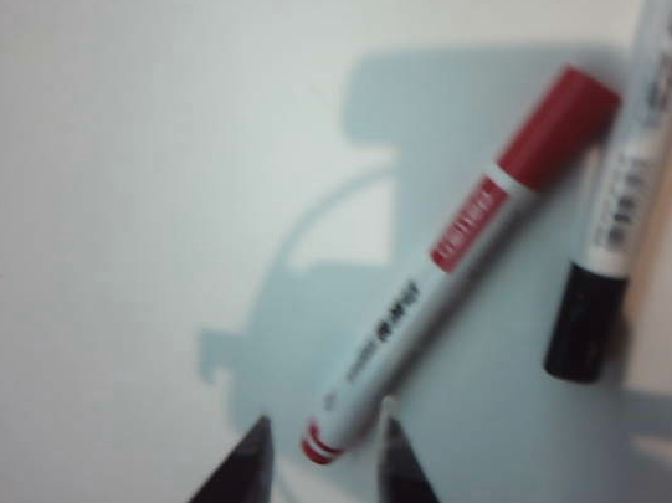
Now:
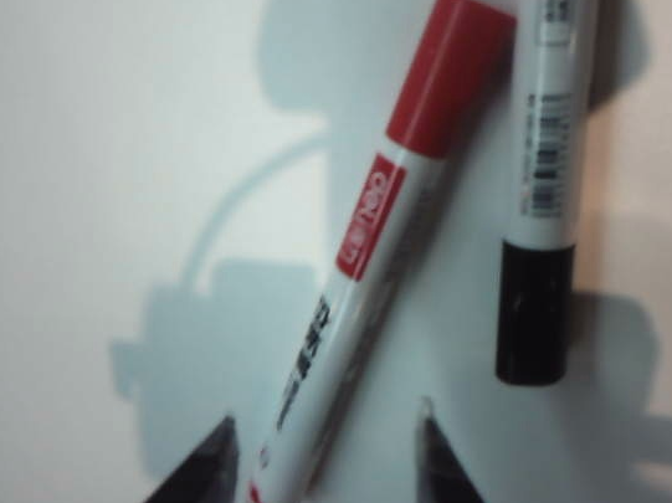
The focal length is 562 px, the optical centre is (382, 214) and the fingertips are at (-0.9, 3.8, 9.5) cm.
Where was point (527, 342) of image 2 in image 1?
[576, 345]
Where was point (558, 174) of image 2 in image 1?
[631, 220]
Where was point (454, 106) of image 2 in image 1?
[557, 153]
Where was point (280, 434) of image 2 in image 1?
[349, 384]
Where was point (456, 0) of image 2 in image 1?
[576, 76]
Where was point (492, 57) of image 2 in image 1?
[597, 124]
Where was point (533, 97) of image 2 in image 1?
[624, 158]
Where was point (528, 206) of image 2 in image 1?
[601, 239]
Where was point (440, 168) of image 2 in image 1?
[533, 198]
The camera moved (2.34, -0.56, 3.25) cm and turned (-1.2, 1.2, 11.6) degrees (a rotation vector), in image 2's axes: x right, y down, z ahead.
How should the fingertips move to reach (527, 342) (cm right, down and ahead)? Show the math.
In image 1: (576, 345)
Lens distortion: small
Without the rotation = (576, 345) rotated by (1.2, -1.2, -11.6) degrees = (583, 292)
Shift in x = 583 − 527 = 56 px
Pixels from centre = 583 − 382 = 201 px
Depth = (focal length × move right − pixels from centre × move ahead) ÷ shift = (562 × 2.34 − 201 × 3.25) ÷ 56 = (1315.08 − 653.25) ÷ 56 = 661.83 ÷ 56 = 11.8 cm
Right of the camera = (x − centre x) × depth ÷ focal length = (527 − 382) × 11.8 ÷ 562 = 3.0 cm
Down from the camera = (y − centre y) × depth ÷ focal length = (342 − 214) × 11.8 ÷ 562 = 2.7 cm
From the fingertips = (right, down, depth) − fingertips = (3.0, 2.7, 11.8) − (-0.9, 3.8, 9.5) = (3.9, -1.1, 2.3) cm
If I closed now, would that point be between the fingertips? no
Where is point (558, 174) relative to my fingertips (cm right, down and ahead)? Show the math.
In image 1: (631, 220)
Lens distortion: small
Without the rotation = (631, 220) rotated by (1.2, -1.2, -11.6) degrees = (612, 160)
Shift in x = 612 − 558 = 54 px
Pixels from centre = 612 − 382 = 230 px
Depth = (focal length × move right − pixels from centre × move ahead) ÷ shift = (562 × 2.34 − 230 × 3.25) ÷ 54 = (1315.08 − 747.5) ÷ 54 = 567.58 ÷ 54 = 10.5 cm
Right of the camera = (x − centre x) × depth ÷ focal length = (558 − 382) × 10.5 ÷ 562 = 3.3 cm
Down from the camera = (y − centre y) × depth ÷ focal length = (174 − 214) × 10.5 ÷ 562 = -0.7 cm
From the fingertips = (right, down, depth) − fingertips = (3.3, -0.7, 10.5) − (-0.9, 3.8, 9.5) = (4.2, -4.5, 1.0) cm
If I closed now, would that point be between the fingertips? no
